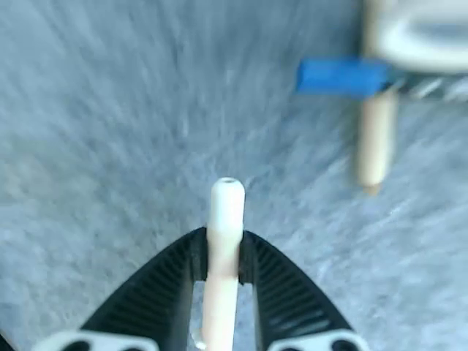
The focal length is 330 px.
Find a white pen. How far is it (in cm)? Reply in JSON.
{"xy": [225, 211], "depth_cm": 11.7}
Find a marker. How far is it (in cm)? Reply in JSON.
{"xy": [341, 76], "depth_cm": 11.0}
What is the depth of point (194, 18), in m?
0.12
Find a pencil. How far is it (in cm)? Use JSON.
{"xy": [377, 139], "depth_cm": 12.5}
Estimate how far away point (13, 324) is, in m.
0.15
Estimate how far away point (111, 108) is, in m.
0.13
